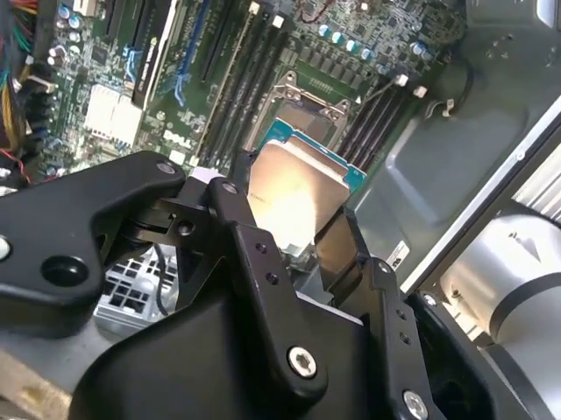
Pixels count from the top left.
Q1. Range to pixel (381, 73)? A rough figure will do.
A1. Looks like 30 cm.

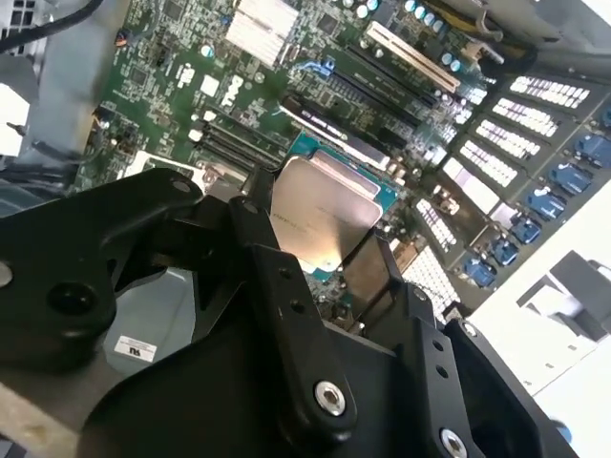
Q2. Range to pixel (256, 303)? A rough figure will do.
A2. Looks like 8 cm.

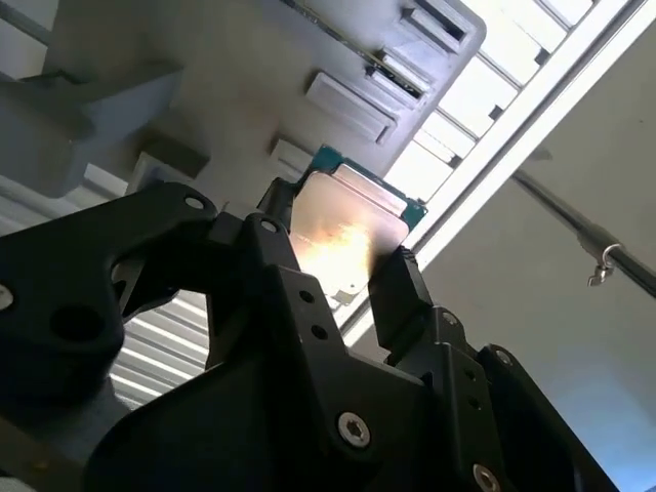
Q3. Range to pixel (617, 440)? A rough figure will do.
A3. Looks like 181 cm.

